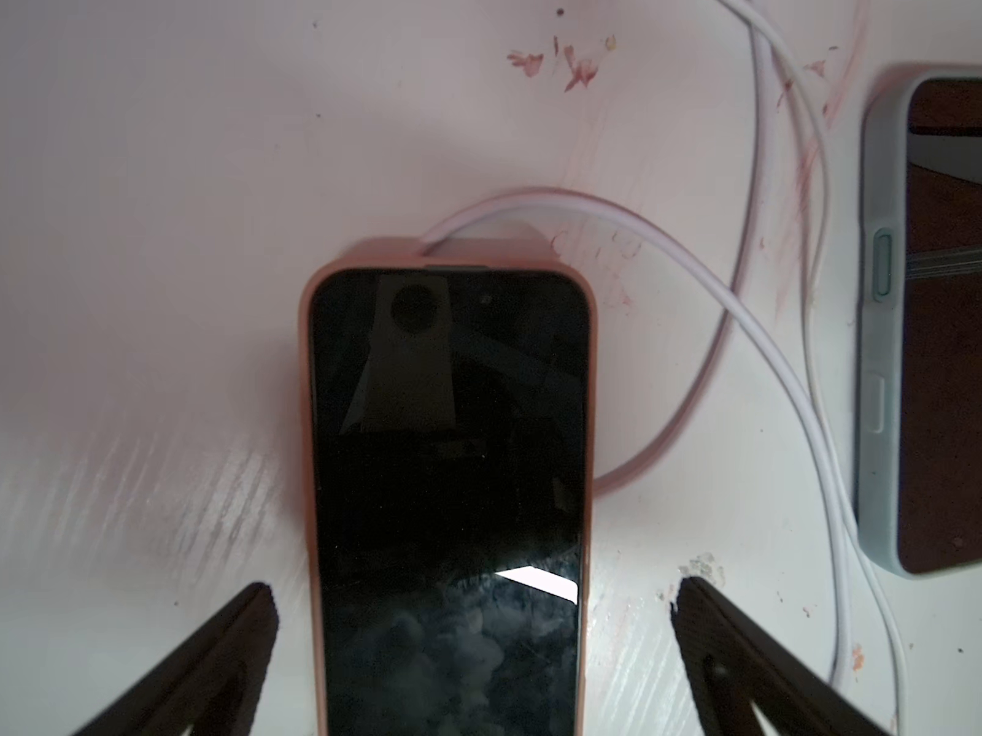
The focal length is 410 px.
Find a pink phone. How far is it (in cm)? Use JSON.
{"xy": [444, 476], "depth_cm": 11.0}
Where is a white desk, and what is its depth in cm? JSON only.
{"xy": [82, 320], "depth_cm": 10.1}
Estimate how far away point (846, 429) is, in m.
0.143
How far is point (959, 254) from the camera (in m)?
0.135
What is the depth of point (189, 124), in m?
0.101
